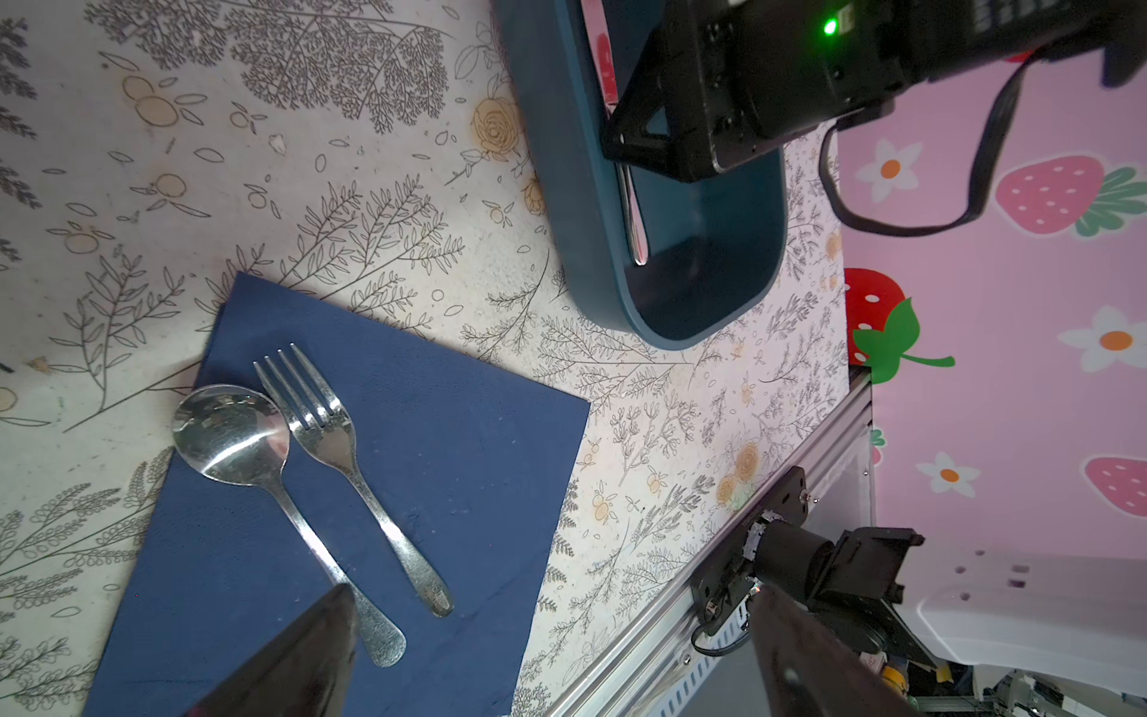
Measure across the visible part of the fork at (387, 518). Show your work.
True span ≈ 15.0 cm
Edges: (290, 380), (452, 609)
Apparent span = √((452 − 290)² + (609 − 380)²) = 281 px
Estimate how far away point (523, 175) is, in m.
0.235
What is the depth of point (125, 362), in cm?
15.2
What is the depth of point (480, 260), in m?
0.226
